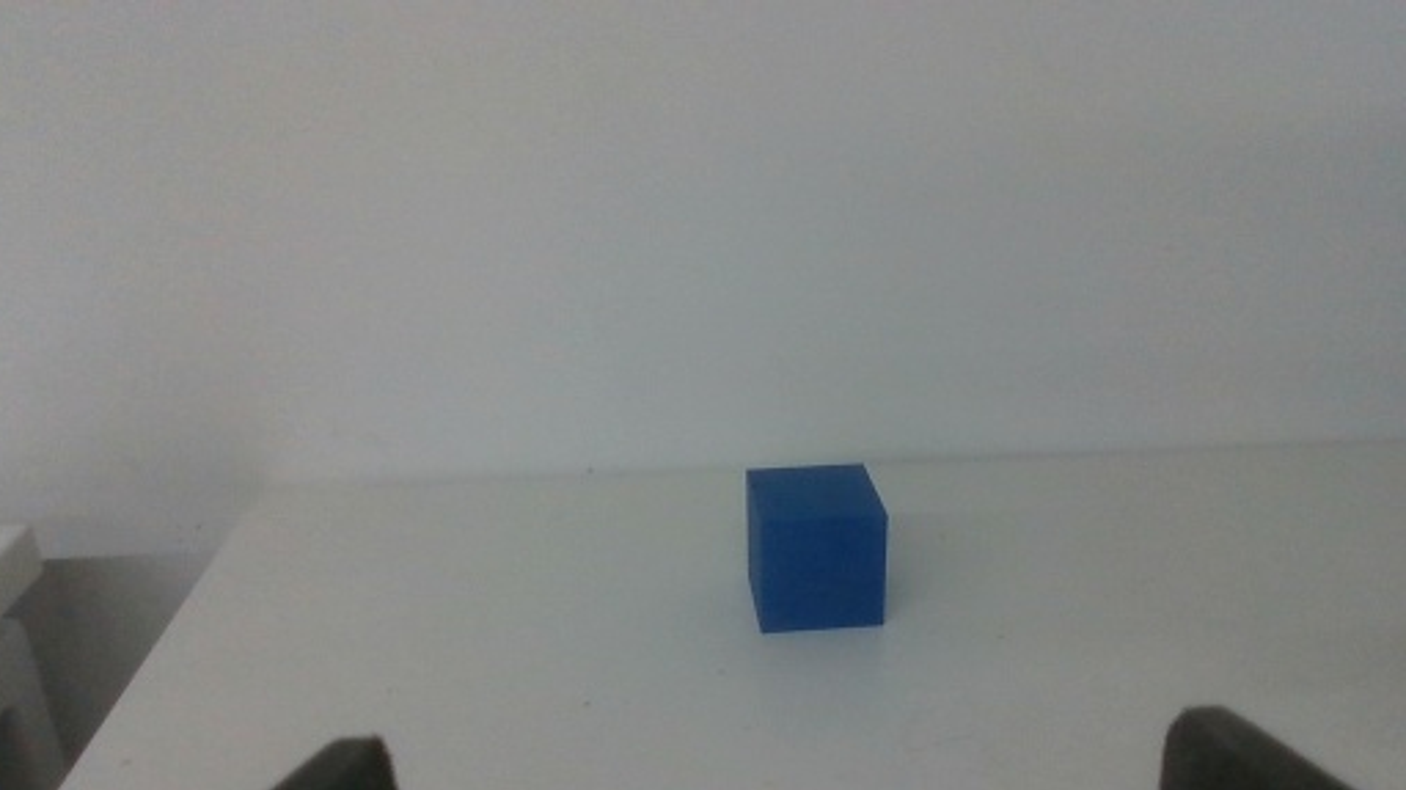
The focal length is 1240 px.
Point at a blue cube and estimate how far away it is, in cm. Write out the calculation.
Location: (815, 513)
Edges: (815, 469), (821, 629)
Size in pixels = sqrt((821 - 815)**2 + (629 - 469)**2) = 160 px
Real size ~ 6.8 cm
Distance from the camera = focal length * real size / size in pixels = 1240 * 6.8 / 160 = 52.7 cm
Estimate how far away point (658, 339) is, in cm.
63.2
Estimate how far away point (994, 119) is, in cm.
59.4
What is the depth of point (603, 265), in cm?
61.4
